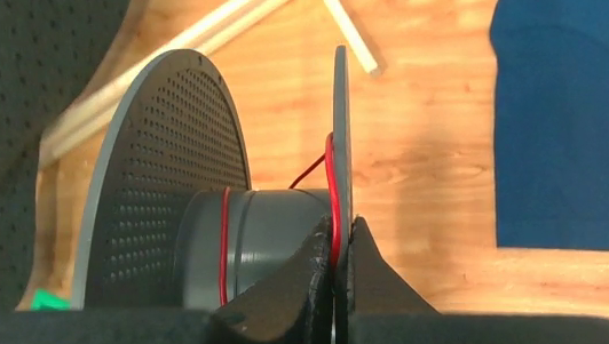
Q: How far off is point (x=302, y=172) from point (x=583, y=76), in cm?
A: 27.5 centimetres or so.
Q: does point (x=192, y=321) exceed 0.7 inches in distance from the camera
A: yes
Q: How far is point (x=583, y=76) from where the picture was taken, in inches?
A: The camera is 15.3 inches from point (x=583, y=76).
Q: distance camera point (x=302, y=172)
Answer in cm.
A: 50.3 centimetres or so.
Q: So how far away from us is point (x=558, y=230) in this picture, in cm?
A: Roughly 40.3 centimetres from the viewpoint.
